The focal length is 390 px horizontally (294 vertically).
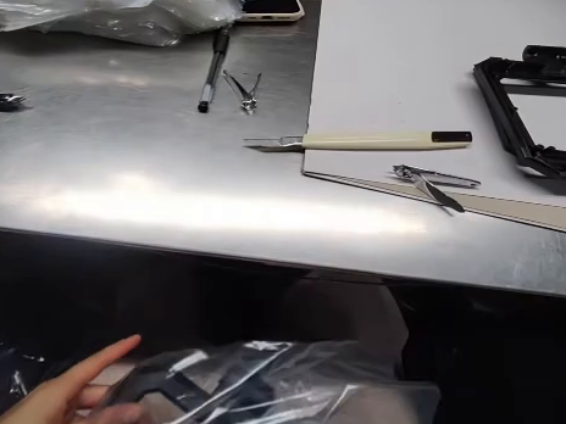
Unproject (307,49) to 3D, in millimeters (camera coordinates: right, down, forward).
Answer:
(24, -195, 325)

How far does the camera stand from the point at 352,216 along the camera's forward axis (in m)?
0.26

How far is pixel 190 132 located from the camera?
0.886 ft

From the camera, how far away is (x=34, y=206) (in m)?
0.22

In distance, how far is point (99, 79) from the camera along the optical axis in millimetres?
282

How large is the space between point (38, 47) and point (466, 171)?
1.250 ft

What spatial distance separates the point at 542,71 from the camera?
1.063 ft

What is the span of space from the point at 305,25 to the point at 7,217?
1.106 feet

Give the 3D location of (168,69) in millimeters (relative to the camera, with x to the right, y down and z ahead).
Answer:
(-98, -161, 298)

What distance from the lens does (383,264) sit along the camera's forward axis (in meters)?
0.25

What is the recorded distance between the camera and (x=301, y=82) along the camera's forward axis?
0.30m

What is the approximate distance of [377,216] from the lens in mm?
262

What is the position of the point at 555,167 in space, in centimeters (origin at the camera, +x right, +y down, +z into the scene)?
(17.5, -4.1, 27.3)

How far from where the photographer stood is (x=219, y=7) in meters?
0.28
